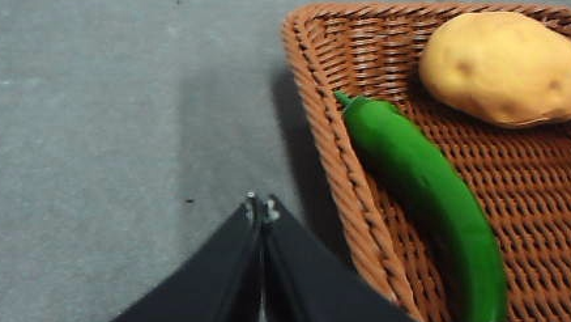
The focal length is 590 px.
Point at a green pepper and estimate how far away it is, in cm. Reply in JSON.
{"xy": [390, 143], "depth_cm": 28.8}
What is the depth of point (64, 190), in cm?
30.6
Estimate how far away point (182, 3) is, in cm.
50.1
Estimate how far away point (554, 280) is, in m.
0.26
